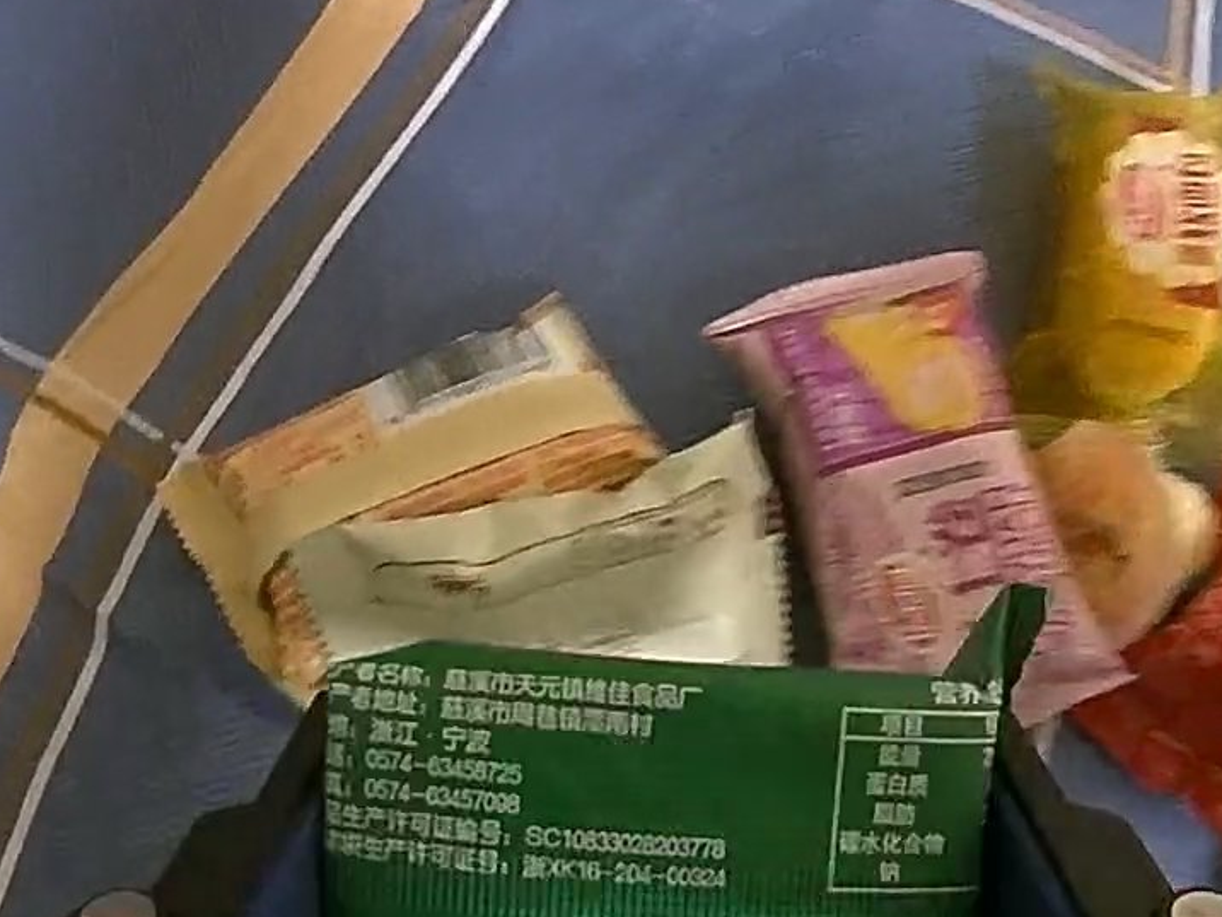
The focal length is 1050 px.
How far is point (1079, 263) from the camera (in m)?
0.224
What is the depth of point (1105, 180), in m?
0.224
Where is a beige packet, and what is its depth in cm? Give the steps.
Position in the image: (538, 578)
Endpoints: (323, 653), (779, 535)
Apparent size = √((779 − 323)² + (653 − 535)²) = 471 px
Physical size ≈ 9.0 cm
Depth = focal length × physical size ÷ apparent size = 1050 × 9.0 ÷ 471 = 20.1 cm
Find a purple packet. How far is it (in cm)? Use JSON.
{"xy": [913, 484], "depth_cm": 20.1}
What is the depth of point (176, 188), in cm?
25.7
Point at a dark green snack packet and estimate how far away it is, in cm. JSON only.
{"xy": [657, 859], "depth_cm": 9.1}
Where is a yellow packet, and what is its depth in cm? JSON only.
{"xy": [1144, 262], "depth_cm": 21.6}
